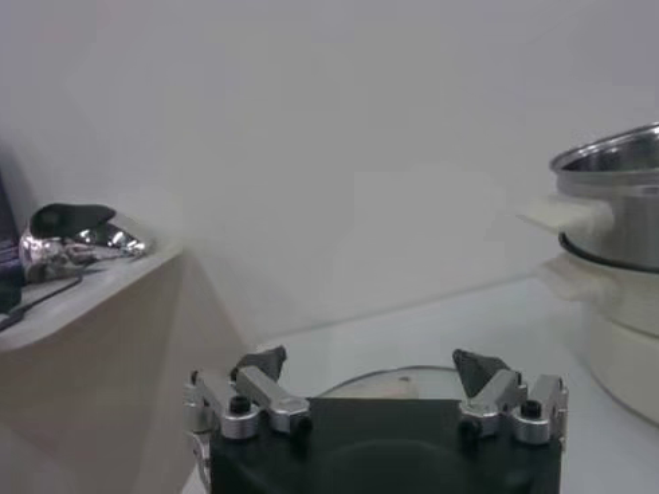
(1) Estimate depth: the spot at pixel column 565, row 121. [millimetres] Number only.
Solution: 643
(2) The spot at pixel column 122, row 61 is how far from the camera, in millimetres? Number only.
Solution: 706
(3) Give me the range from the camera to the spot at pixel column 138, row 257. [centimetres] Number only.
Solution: 69.9
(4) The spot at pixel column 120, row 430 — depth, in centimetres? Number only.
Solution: 88.0
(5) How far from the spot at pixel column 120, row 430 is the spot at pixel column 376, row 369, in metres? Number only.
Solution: 0.604
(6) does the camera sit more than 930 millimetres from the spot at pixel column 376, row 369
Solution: no
